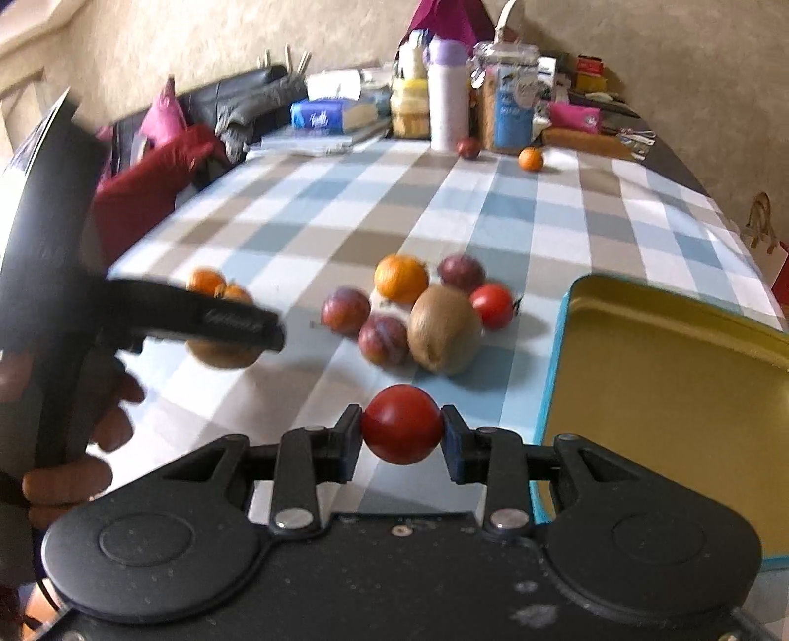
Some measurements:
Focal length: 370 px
Width of the kiwi located at column 445, row 328 please.
A: 23mm B: 97mm C: 47mm
-> C: 47mm
Tell me: the small red tomato located at column 494, row 303 or the kiwi located at column 445, row 328, which is nearer the camera?
A: the small red tomato B: the kiwi
-> B: the kiwi
How far does the plum located at column 346, row 310 lie from the point of view of this shot?
A: 503mm B: 1759mm C: 269mm D: 941mm
-> C: 269mm
